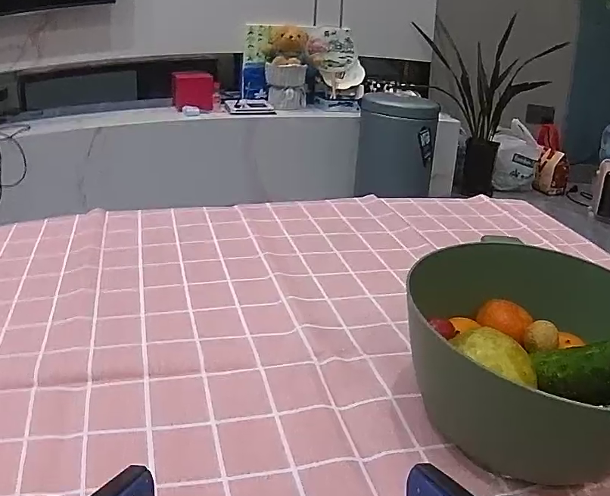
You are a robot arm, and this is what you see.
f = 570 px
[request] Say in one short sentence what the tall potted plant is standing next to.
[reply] The tall potted plant is next to a white plastic bag on the floor.
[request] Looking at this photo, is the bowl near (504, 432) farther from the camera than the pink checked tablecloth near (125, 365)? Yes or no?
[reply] no
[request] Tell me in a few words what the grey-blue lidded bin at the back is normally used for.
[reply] Holding rubbish
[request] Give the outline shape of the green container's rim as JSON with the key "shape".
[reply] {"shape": "round"}
